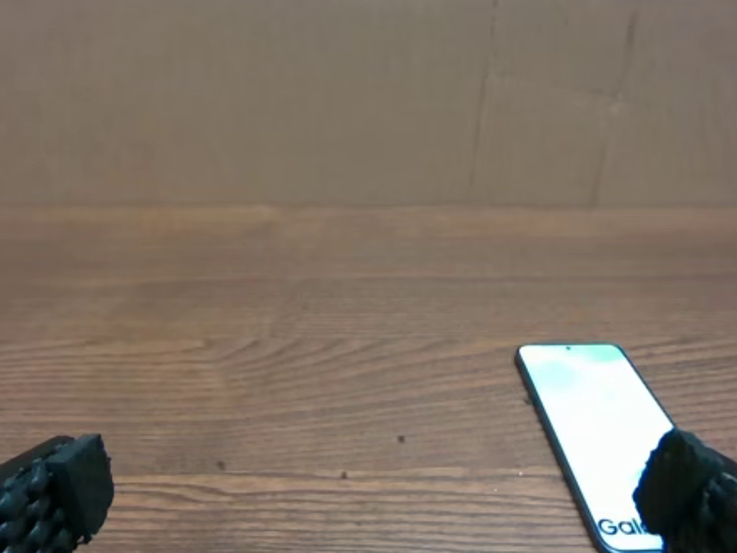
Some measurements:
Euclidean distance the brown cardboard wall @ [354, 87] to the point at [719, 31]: 37.0 centimetres
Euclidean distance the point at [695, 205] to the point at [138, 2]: 63.6 centimetres
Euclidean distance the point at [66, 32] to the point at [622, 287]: 56.9 centimetres
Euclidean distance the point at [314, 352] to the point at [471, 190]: 31.3 centimetres
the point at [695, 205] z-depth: 63.6 centimetres
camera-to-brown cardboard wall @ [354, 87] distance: 55.4 centimetres
